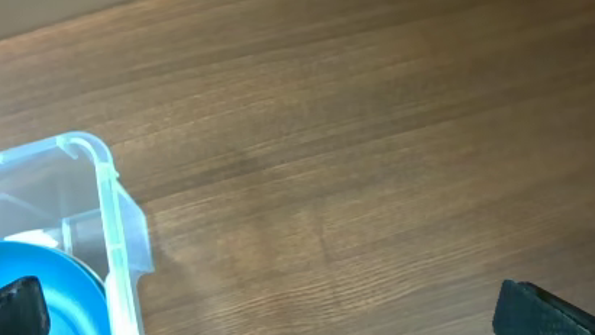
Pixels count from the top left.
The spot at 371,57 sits 48.7 centimeters from the camera.
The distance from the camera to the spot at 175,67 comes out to 48.6 centimeters.
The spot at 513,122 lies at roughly 46.4 centimeters from the camera.
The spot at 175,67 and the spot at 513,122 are 34.6 centimeters apart.
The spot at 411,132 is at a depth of 46.2 centimeters.
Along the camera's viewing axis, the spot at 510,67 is 48.2 centimeters out.
